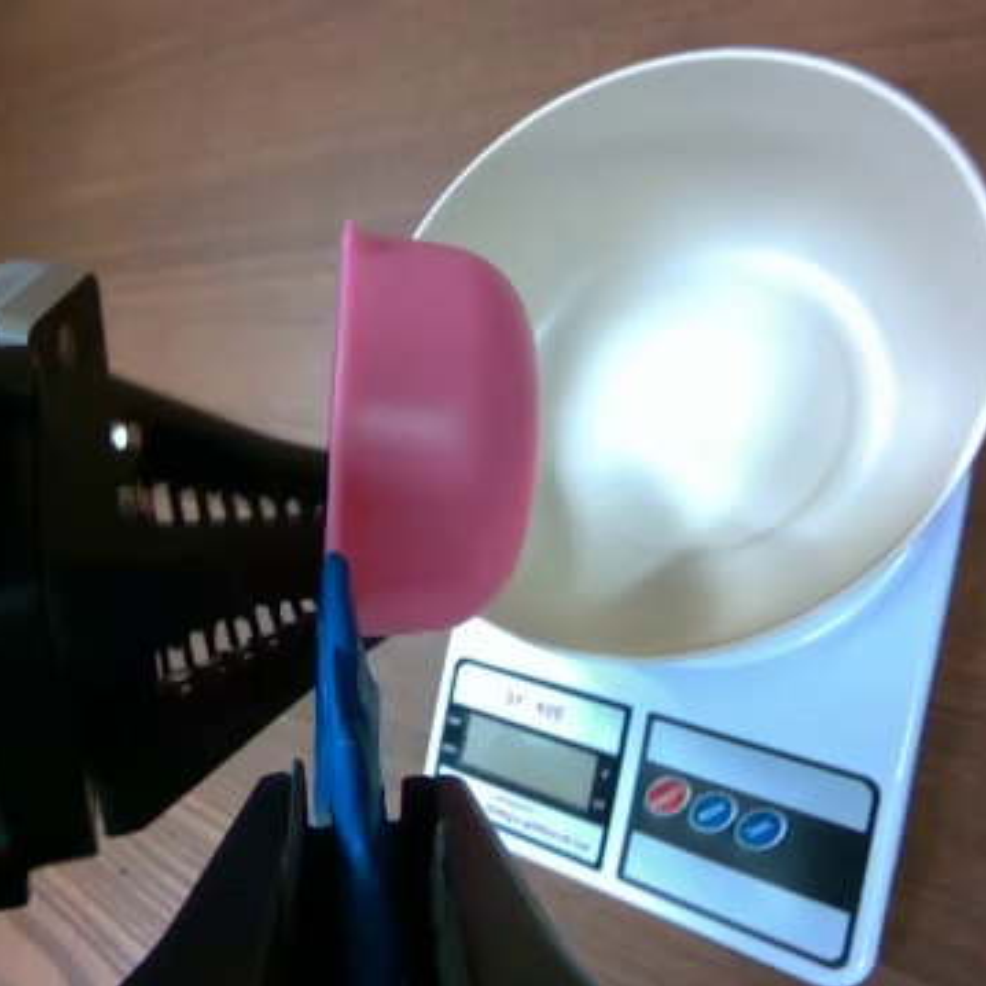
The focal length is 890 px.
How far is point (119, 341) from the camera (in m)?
0.54
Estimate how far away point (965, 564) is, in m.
0.27
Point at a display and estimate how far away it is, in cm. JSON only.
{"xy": [528, 759], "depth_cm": 31.2}
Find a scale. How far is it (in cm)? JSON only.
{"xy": [693, 781], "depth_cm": 27.9}
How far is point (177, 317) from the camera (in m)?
0.51
